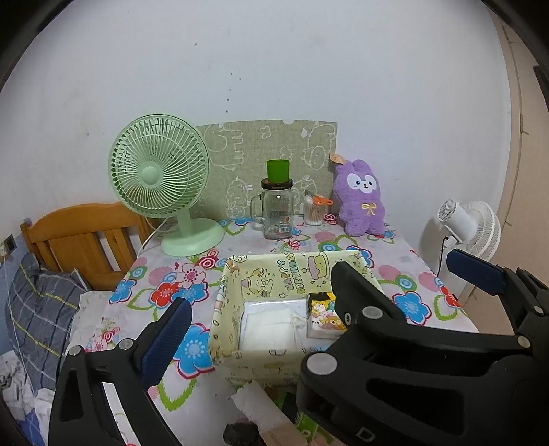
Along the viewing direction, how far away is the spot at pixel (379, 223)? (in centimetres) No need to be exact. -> Its depth is about 52 centimetres.
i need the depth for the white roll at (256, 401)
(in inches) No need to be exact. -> Looks like 7 inches.
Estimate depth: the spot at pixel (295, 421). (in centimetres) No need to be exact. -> The spot at pixel (295, 421) sits about 16 centimetres away.
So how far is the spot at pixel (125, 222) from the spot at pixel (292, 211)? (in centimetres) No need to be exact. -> Around 53 centimetres, point to point.
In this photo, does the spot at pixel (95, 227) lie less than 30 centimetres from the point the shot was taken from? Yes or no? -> No.
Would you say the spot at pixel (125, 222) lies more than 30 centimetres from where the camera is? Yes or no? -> Yes.
